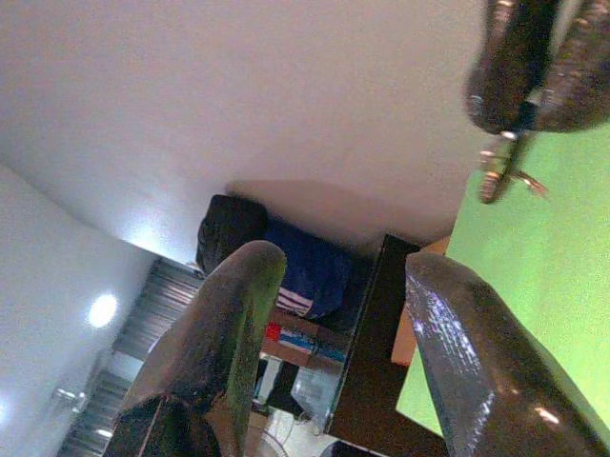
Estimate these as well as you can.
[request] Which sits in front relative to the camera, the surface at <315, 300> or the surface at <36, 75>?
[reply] The surface at <36, 75>
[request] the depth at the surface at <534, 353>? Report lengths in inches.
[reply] 2.4 inches
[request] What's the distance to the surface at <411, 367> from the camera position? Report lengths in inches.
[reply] 26.4 inches
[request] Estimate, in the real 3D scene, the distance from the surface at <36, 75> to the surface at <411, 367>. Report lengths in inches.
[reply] 41.7 inches
